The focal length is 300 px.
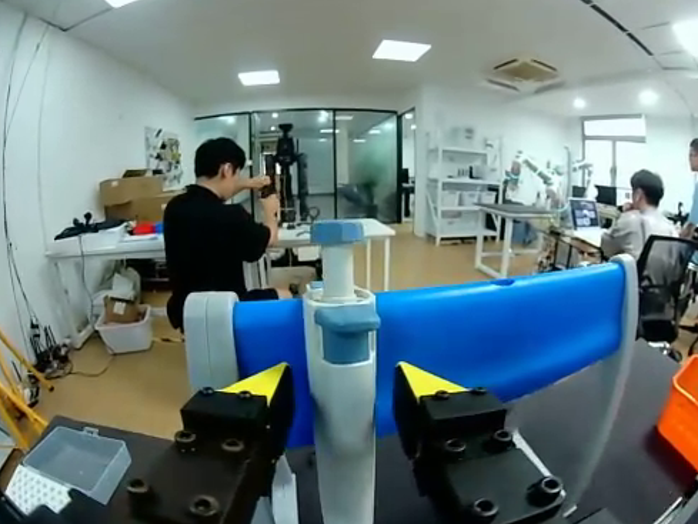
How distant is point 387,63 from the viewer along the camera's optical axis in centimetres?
344.4

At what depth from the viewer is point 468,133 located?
415.3 centimetres

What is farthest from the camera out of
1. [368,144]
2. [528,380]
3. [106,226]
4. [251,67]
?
[368,144]

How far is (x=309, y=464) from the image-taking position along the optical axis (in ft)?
0.99

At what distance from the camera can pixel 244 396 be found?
8.1 cm

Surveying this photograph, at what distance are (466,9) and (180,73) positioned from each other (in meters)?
3.61

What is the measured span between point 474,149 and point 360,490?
4.93 meters

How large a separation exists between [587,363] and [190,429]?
0.742ft

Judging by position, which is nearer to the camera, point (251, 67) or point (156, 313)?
point (156, 313)

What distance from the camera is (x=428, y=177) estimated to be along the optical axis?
4486 millimetres

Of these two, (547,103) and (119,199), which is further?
(547,103)

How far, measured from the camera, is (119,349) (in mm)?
1553

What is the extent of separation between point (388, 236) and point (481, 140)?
11.933ft

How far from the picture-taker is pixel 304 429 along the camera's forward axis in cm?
11.7

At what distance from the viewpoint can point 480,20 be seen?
194.9cm

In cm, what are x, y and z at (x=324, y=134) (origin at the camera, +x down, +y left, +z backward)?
(-237.7, 44.7, -532.1)

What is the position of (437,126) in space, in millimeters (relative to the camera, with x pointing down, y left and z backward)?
(-2060, -1363, -4168)
